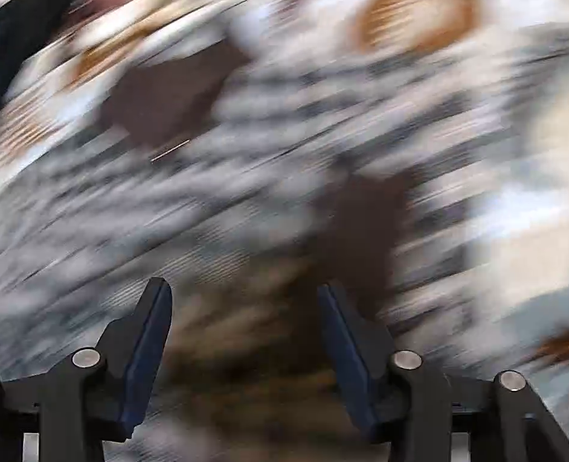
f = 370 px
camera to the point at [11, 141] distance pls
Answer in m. About 0.378 meters from the camera.
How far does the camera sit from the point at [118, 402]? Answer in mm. 68 millimeters, roughly.
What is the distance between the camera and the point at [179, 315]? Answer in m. It's roughly 0.207 meters from the lens.
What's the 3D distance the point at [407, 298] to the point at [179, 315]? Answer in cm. Looks like 12.5 centimeters.
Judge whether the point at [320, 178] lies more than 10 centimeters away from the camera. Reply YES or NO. YES
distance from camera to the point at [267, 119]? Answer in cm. Around 24.4 centimeters.
